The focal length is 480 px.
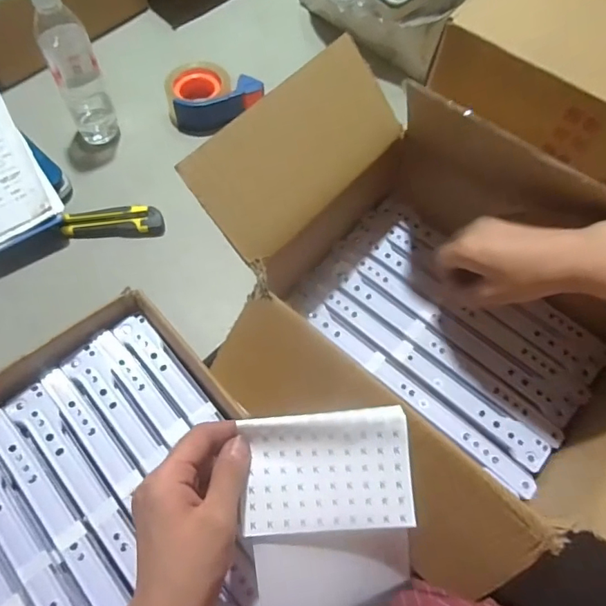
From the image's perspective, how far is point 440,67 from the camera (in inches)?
17.81

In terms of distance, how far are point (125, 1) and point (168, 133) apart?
29.5 cm

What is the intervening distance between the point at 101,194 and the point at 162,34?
389 millimetres

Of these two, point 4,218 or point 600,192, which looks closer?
point 600,192

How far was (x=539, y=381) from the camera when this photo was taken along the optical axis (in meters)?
0.520

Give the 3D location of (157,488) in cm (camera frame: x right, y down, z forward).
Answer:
(-9.4, 11.7, 29.9)

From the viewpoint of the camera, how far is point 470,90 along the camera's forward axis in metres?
0.453

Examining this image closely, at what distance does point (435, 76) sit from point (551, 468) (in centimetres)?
38.9

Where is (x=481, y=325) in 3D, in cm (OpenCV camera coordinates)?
(19.2, 2.3, 54.3)

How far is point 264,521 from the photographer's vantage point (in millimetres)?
344

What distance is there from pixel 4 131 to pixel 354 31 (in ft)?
1.887

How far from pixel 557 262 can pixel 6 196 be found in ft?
2.108

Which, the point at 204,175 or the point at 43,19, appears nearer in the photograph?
the point at 204,175

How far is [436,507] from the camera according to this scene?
0.411 m

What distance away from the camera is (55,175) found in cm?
63.8

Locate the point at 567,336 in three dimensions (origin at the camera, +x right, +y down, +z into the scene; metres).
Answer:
(0.280, 0.035, 0.541)

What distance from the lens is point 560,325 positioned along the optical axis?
547 millimetres

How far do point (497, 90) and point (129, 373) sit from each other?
425mm

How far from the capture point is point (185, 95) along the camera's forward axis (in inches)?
28.30

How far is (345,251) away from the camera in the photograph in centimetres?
56.3

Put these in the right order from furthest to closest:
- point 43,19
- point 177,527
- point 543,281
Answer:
point 43,19
point 543,281
point 177,527

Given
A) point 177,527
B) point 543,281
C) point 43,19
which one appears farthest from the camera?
point 43,19

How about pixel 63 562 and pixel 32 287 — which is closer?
pixel 63 562
